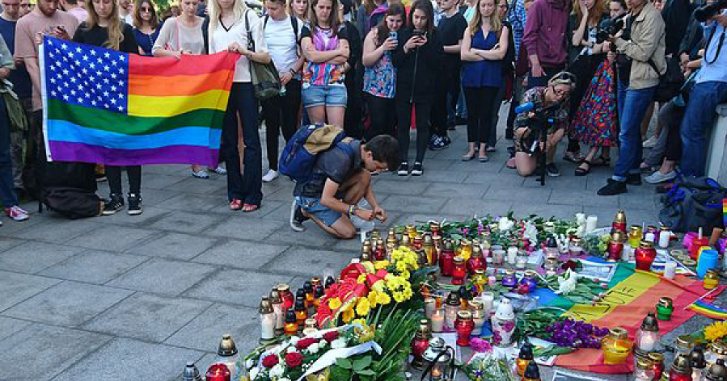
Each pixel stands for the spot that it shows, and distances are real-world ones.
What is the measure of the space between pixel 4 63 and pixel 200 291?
3.21 m

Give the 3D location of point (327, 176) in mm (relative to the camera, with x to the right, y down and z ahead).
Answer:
(-302, -120, 5444)

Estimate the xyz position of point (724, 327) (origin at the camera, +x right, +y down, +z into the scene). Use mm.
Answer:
(1959, 745, 3688)

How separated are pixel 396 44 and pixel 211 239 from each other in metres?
3.17

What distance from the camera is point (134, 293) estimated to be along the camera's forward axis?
4544mm

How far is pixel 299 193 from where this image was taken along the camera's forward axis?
578cm

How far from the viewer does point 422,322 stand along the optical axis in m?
3.62

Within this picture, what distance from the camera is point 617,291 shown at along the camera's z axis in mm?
4562

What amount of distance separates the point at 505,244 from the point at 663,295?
1.19m

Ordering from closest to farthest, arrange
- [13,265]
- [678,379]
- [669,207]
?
[678,379], [13,265], [669,207]

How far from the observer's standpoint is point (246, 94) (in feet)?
21.1

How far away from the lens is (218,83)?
633cm

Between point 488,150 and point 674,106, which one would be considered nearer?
point 674,106

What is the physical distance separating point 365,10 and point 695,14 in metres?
4.28

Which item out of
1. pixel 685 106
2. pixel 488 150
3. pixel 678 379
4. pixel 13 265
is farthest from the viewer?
pixel 488 150

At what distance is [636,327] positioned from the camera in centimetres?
402

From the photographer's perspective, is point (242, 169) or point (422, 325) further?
point (242, 169)

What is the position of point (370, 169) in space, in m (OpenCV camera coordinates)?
(0.06, -0.17, 5.18)

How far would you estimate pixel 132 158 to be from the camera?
634 centimetres

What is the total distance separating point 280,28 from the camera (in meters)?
6.98

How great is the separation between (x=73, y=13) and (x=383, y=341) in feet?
18.9

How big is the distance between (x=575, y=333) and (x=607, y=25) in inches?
185

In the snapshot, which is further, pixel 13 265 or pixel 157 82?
pixel 157 82
